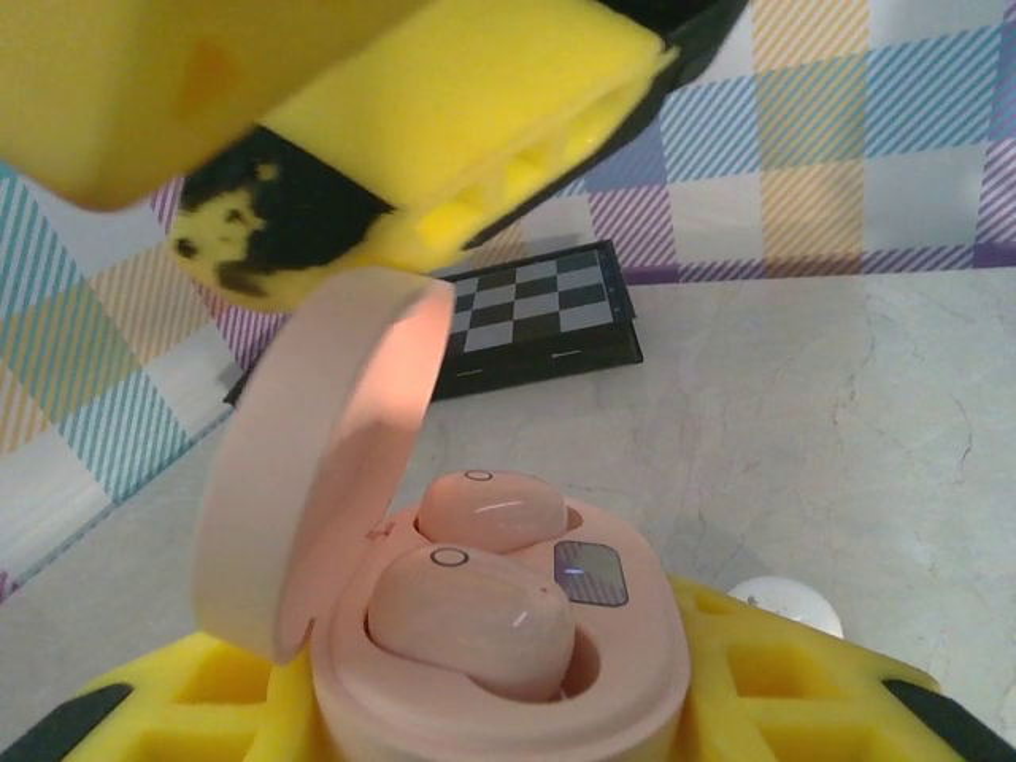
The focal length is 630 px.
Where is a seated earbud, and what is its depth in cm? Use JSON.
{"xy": [470, 611], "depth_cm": 6.0}
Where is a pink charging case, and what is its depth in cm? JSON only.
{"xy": [297, 532], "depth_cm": 4.9}
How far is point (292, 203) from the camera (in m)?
0.070
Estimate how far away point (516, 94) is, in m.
0.071
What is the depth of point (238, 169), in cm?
7.0
